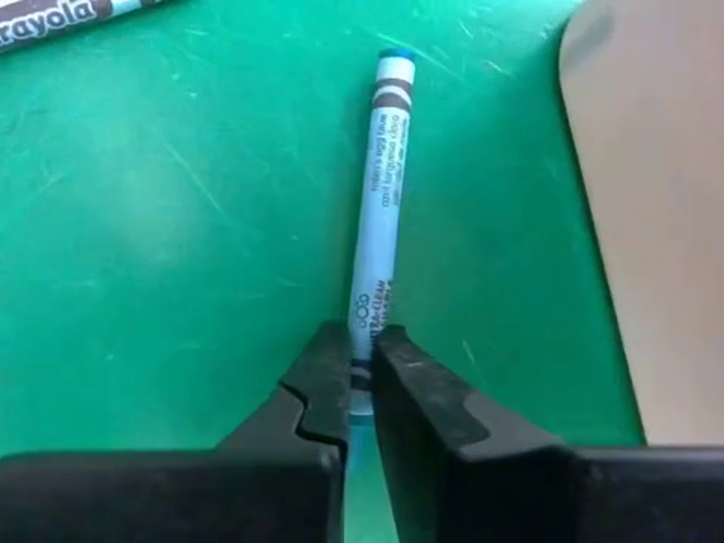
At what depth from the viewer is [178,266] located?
0.337 feet

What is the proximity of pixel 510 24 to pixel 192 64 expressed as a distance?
77mm

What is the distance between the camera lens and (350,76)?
112 mm

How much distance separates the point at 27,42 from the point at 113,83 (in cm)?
1.8

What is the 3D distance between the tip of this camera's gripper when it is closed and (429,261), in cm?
2.4

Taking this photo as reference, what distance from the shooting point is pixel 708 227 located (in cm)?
9.0

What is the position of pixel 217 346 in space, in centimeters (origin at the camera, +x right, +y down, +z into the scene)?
(-3.1, 1.6, 10.4)

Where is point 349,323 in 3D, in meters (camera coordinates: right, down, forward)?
(-0.003, 0.011, 0.105)

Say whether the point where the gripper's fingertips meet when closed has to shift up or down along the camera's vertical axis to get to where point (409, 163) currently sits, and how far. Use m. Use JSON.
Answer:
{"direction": "up", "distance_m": 0.042}

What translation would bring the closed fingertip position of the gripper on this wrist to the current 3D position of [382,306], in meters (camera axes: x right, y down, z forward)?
(0.002, -0.010, -0.005)

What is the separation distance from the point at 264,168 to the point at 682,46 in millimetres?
81

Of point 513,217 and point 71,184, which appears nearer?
point 71,184

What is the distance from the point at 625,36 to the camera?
100 mm

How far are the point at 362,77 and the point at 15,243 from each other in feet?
0.274

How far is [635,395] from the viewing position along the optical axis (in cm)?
12.4

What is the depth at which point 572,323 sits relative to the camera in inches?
4.78

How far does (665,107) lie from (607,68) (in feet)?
0.062

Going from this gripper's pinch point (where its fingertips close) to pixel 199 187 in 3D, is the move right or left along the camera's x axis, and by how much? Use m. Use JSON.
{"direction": "left", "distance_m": 0.037}

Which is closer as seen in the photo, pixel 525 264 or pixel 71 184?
pixel 71 184

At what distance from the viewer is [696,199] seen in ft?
0.298

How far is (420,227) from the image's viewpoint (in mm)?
114

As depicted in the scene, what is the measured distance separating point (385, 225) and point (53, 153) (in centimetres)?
7.2

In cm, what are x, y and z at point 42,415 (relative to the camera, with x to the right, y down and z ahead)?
(-6.6, 3.0, 9.6)

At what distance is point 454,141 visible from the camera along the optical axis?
4.60 inches
